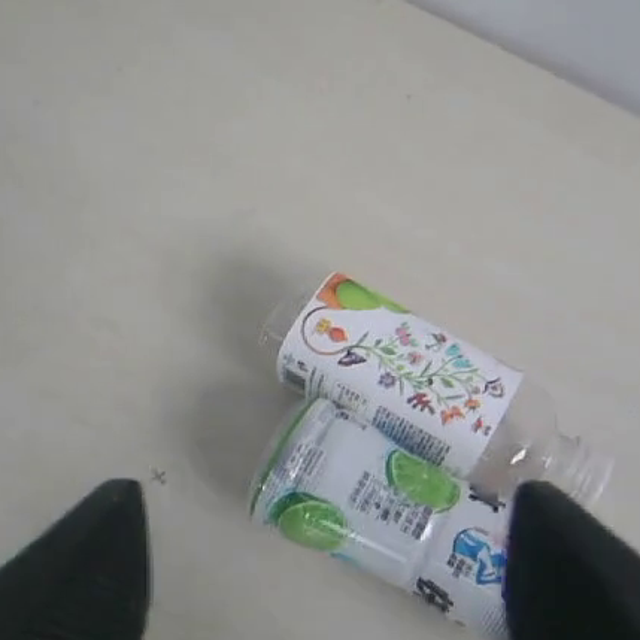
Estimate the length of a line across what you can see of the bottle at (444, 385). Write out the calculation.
Real span ≈ 6.0 cm
Edges: (409, 451), (467, 345)
Span in the image = sqrt((467 - 409)^2 + (451 - 345)^2) = 121 px
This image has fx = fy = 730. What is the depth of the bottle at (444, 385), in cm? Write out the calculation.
Depth = focal length * real span / span in the image = 730 * 6.0 / 121 = 36.2 cm
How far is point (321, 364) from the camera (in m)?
0.365
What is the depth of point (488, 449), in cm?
35.2
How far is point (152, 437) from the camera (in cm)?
40.8
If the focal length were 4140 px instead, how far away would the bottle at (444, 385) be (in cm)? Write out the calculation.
Depth = focal length * real span / span in the image = 4140 * 6.0 / 121 = 205.3 cm
